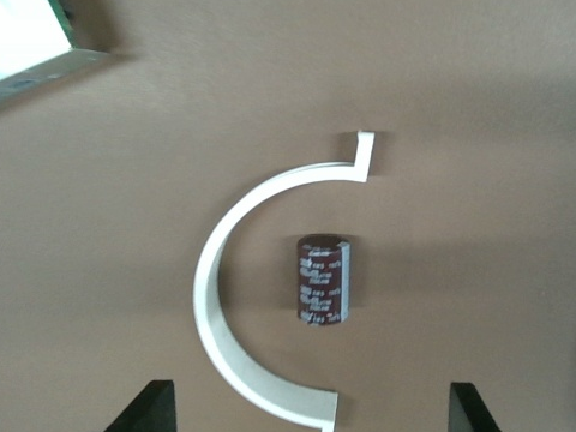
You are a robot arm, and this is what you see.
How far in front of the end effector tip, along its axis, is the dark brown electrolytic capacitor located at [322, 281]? 9.5 centimeters.
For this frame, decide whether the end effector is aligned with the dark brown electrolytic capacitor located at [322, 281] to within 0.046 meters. Yes
